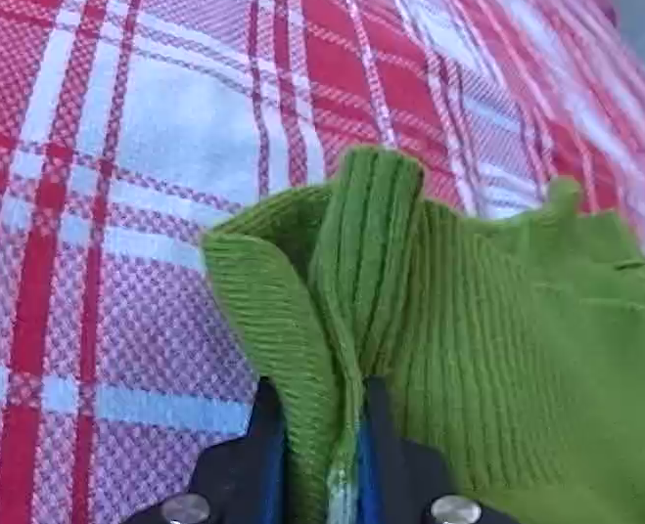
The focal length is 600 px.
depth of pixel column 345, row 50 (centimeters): 24.2
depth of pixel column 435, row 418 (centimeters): 12.4
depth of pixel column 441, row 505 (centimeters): 7.6
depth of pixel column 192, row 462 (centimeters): 11.2
